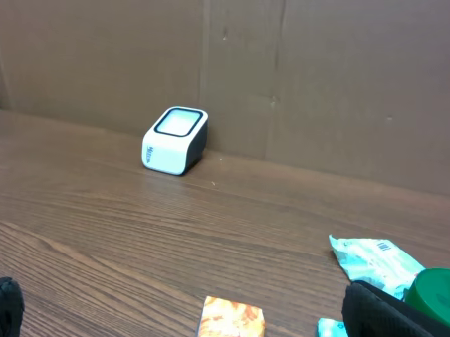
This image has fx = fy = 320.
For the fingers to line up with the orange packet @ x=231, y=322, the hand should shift 3 cm right.
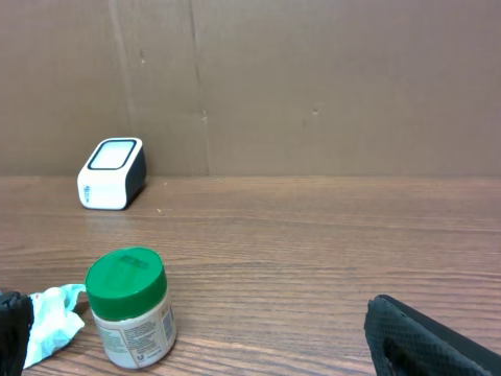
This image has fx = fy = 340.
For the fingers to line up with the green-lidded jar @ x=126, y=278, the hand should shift 7 cm left.
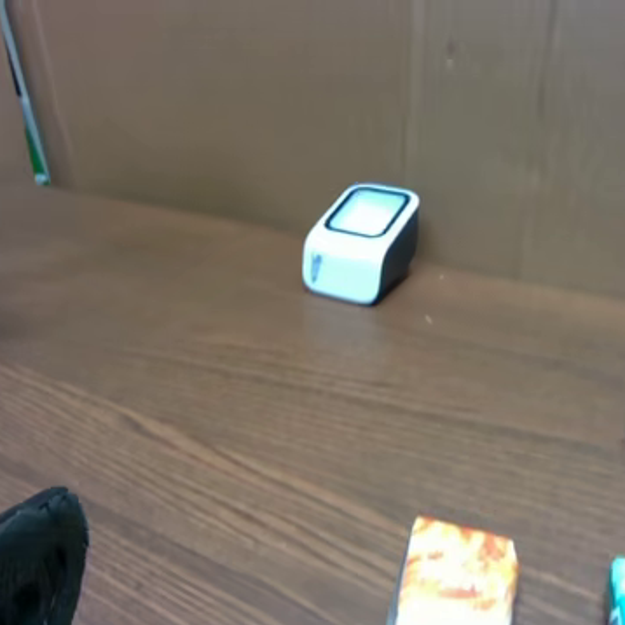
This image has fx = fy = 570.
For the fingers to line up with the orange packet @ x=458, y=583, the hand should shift 3 cm right.
